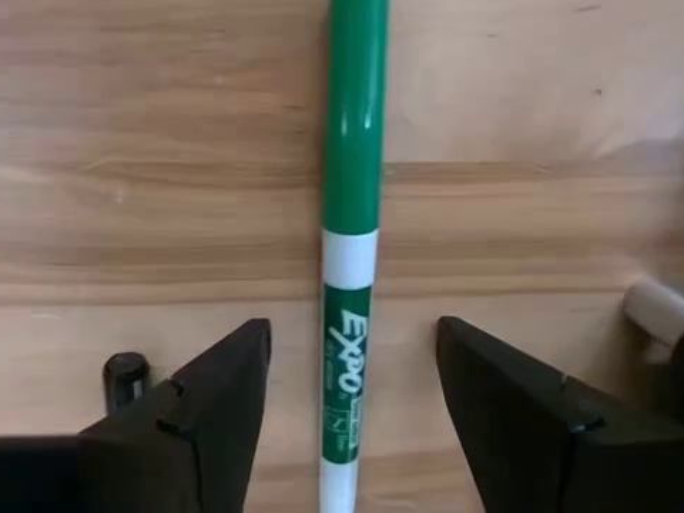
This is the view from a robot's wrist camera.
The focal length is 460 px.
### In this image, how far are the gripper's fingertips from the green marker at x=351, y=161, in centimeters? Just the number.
4

